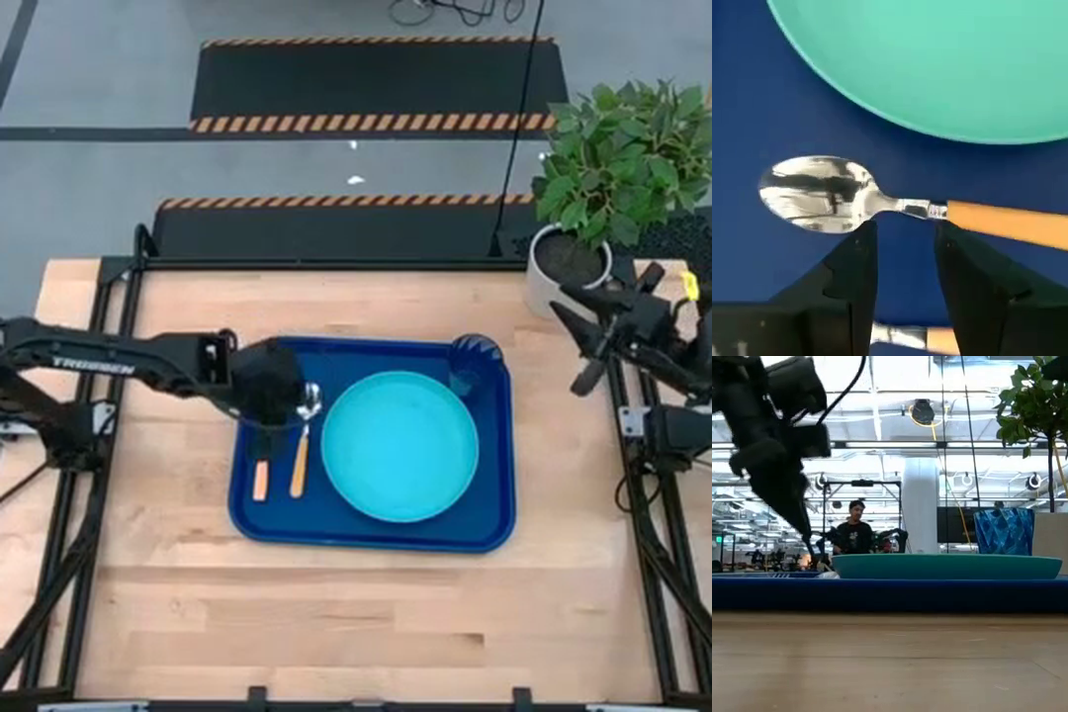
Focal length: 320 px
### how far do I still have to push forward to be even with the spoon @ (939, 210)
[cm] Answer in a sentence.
In the gripper's forward direction, the gap from the tips to the spoon @ (939, 210) measures 6.6 centimetres.

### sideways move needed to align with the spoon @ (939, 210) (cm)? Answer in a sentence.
With respect to the gripper tips, the lateral displacement of the spoon @ (939, 210) is 2.1 centimetres right.

